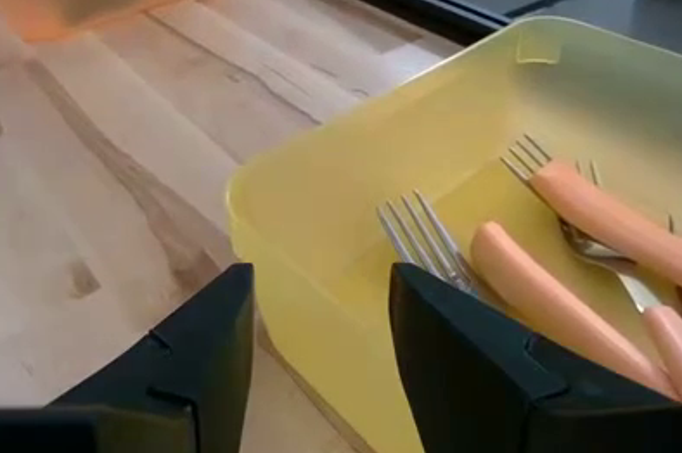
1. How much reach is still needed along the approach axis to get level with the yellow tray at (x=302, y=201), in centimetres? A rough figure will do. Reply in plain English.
9cm forward.
